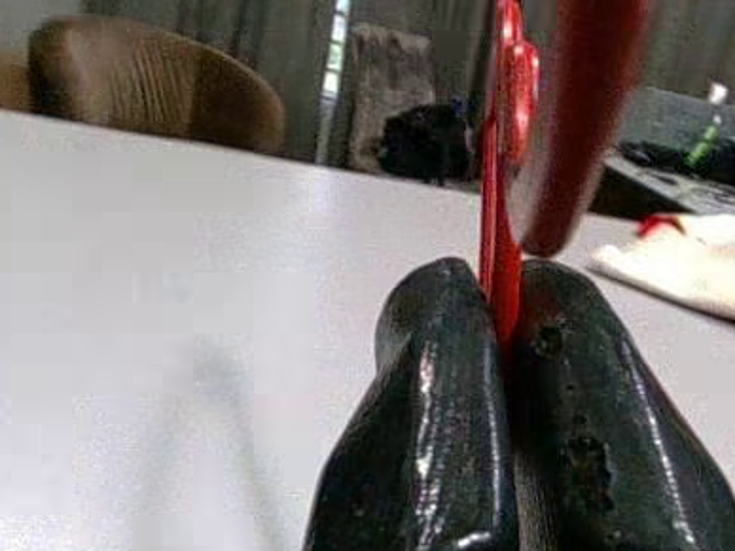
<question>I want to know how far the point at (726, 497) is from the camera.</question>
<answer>0.060 m</answer>
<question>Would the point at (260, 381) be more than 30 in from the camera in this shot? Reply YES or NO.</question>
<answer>NO</answer>
